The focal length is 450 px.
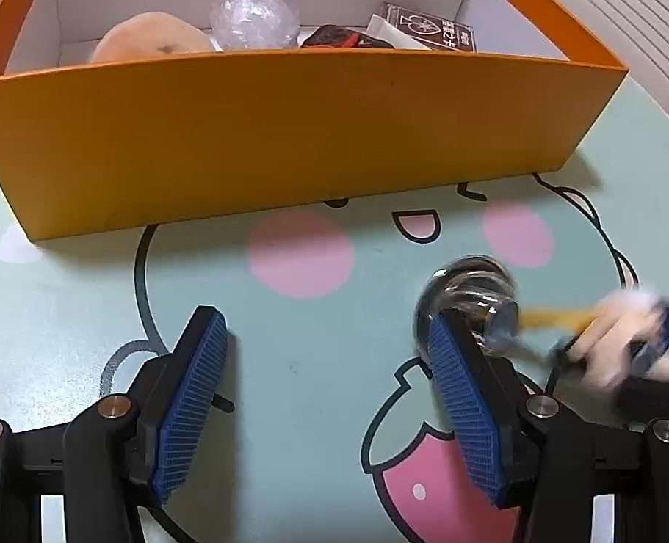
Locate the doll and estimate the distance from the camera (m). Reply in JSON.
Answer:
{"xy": [620, 338], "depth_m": 0.107}

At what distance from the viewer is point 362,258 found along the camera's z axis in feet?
0.508

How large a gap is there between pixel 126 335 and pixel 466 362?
9.3cm

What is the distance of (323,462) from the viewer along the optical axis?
0.116 metres

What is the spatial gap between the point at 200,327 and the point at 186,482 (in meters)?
0.043

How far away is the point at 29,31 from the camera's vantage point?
0.123 meters

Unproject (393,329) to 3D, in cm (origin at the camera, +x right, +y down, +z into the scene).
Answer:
(1.9, 1.9, 14.3)

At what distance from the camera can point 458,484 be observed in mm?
119

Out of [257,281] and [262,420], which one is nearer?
[262,420]

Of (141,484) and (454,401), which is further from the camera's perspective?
(454,401)

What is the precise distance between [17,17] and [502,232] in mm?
203

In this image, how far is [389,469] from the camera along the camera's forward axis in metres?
0.118

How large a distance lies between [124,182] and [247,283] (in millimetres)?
49

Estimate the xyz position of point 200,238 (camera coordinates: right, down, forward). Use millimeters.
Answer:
(-44, -10, 145)

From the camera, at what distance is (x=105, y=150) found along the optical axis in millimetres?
109

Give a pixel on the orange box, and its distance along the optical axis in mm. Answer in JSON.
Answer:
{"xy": [282, 147], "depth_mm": 131}

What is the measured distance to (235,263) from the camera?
14.3 centimetres

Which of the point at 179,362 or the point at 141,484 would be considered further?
the point at 179,362

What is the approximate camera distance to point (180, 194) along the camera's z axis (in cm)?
13.5
